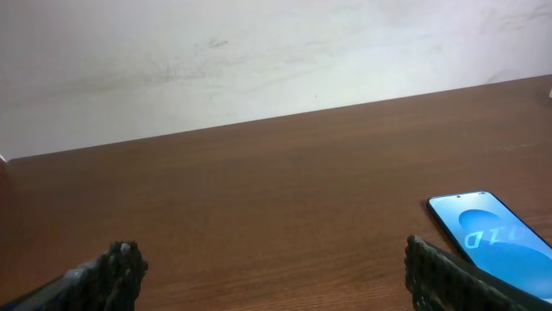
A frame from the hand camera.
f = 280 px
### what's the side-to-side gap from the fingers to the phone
I'd say 216 mm right.

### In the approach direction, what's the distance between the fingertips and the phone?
138 mm along the approach axis.

